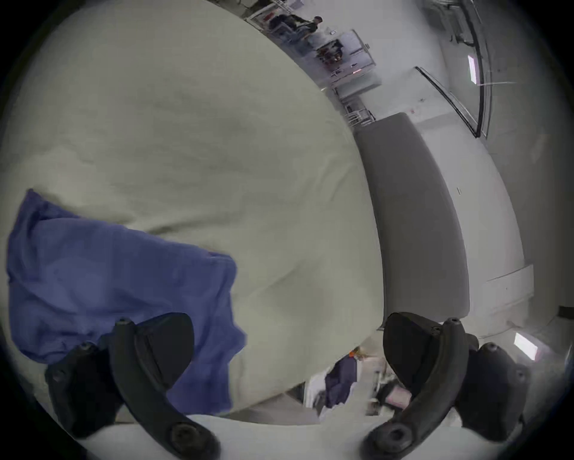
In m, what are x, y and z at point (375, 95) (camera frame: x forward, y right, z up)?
(5.115, 3.758, 5.758)

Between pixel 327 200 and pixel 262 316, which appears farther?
pixel 327 200

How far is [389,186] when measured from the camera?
0.955m

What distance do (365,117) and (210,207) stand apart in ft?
23.742

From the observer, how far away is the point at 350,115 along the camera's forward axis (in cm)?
476.6

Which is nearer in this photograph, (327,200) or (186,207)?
(186,207)

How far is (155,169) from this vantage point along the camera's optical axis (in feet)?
0.553

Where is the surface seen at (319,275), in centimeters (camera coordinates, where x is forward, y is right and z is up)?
(39.7, 7.7, -11.0)

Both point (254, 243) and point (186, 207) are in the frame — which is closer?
point (186, 207)

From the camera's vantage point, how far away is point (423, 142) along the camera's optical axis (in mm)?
822

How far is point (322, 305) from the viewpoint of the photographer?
0.385 metres

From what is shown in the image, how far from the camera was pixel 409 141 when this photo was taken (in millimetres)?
890

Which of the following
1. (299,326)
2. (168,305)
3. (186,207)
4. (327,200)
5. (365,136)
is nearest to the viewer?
(168,305)

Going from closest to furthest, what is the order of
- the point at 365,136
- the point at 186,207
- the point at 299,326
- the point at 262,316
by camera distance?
the point at 186,207, the point at 262,316, the point at 299,326, the point at 365,136

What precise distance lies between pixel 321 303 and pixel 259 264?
206 millimetres

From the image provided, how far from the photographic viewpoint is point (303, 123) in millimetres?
525

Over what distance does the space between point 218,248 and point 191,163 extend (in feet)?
0.428

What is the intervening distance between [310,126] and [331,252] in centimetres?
46.8

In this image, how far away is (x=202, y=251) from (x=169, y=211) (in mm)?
66

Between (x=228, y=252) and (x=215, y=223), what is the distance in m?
0.045

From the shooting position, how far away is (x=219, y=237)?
22.9 centimetres

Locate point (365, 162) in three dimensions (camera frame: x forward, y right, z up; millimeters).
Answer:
(1120, 585, 506)

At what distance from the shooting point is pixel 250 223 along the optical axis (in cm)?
27.6
